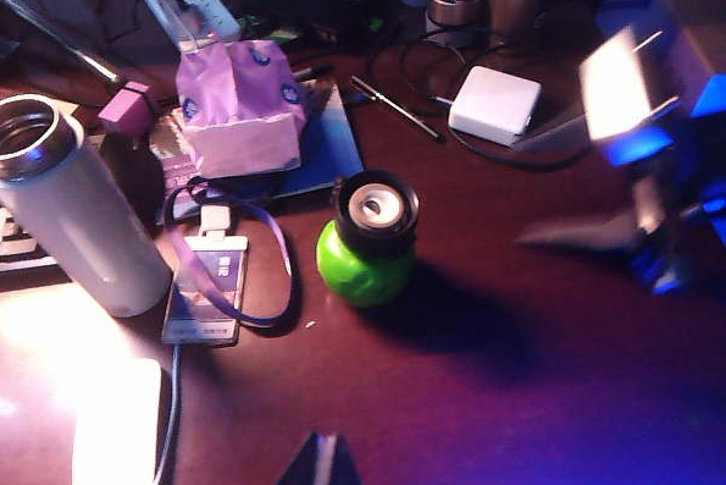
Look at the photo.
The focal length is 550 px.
Tell me whether the jaws would still fall short of the purple strap near [199, 274] once pushed 40 cm along their axis.
[A] Yes [B] No
B
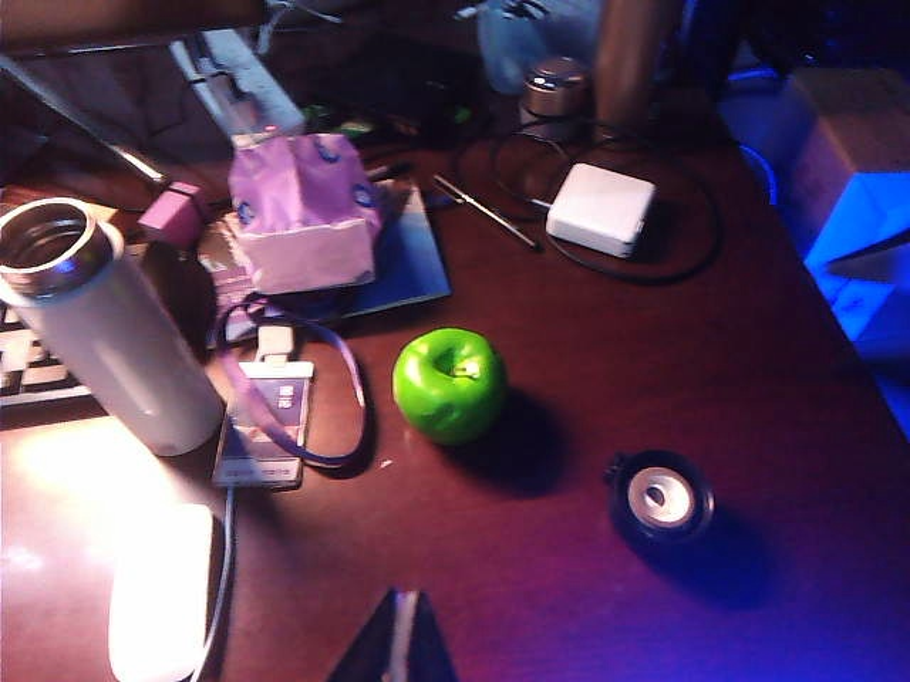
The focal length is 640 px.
Tell me whether the jaws would still fall short of the purple strap near [258, 408] once pushed 64 cm along their axis.
[A] Yes [B] No
B
